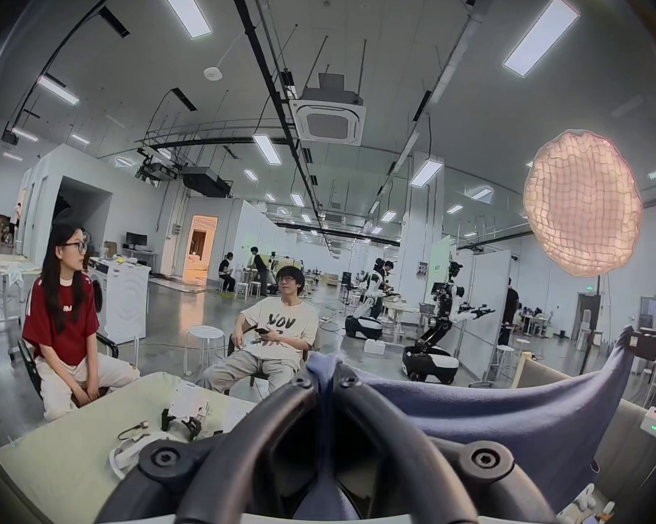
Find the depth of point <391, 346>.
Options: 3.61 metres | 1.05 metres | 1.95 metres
3.61 metres
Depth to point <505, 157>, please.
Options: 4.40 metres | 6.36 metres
4.40 metres
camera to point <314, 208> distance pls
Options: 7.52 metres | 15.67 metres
7.52 metres
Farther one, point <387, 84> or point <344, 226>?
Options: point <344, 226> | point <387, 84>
point <344, 226>
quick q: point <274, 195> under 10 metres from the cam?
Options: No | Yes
Yes
